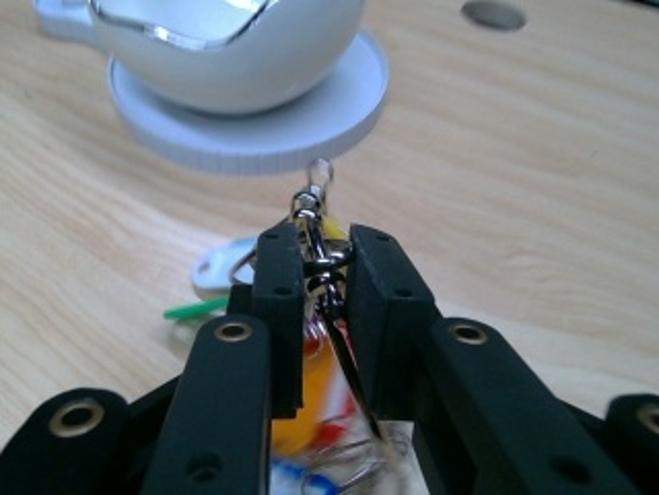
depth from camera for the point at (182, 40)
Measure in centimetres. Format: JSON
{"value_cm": 17.6}

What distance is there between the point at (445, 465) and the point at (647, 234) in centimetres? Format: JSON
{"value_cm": 22.5}

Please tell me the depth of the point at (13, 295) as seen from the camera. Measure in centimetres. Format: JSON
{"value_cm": 17.8}

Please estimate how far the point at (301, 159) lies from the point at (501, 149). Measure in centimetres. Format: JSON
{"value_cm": 11.7}

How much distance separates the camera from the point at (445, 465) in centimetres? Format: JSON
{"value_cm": 6.8}

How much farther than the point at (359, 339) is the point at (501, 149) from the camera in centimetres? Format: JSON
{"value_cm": 17.3}

